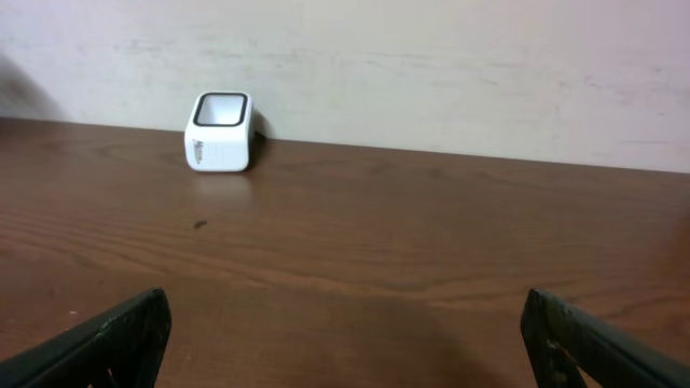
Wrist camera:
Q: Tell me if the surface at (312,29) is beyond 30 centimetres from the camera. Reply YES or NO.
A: YES
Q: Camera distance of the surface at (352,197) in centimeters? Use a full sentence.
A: The surface at (352,197) appears at a camera distance of 46.9 centimetres.
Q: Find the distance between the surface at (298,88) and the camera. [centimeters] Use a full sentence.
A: The z-distance from the camera to the surface at (298,88) is 58.7 centimetres.
